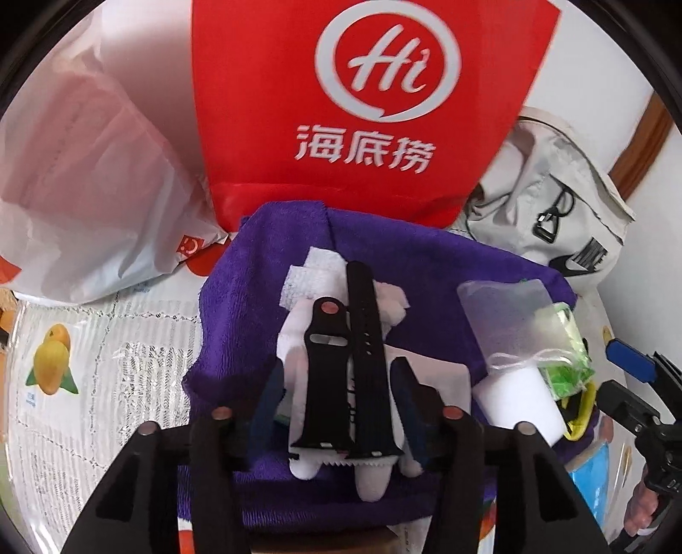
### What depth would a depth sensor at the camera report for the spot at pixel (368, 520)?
approximately 93mm

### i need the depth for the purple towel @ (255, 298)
approximately 153mm

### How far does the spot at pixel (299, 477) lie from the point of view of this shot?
approximately 106mm

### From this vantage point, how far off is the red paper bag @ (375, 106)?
approximately 127mm

